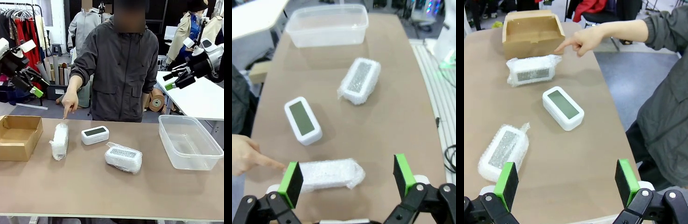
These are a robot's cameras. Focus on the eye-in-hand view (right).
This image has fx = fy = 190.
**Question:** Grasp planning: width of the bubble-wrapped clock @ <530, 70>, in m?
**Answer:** 0.089 m

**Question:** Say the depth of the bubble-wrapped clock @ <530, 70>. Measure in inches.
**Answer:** 23.4 in

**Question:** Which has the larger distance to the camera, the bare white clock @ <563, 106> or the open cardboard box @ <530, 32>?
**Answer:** the open cardboard box

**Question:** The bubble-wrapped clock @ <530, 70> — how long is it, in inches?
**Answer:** 6.0 in

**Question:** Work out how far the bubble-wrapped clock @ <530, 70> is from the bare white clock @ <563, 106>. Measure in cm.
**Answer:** 16.7 cm

